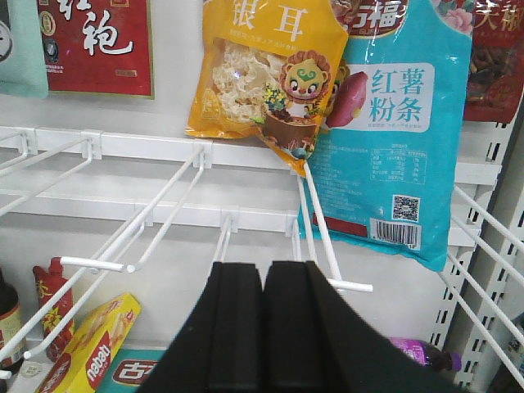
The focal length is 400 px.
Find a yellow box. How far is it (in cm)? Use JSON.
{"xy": [91, 348], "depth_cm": 55.6}
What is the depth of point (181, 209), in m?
0.583
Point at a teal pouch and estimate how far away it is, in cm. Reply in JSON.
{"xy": [392, 123], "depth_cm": 43.8}
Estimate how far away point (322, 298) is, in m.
0.096
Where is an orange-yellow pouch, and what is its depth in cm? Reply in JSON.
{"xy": [270, 74], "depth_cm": 45.1}
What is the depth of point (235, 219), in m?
0.581
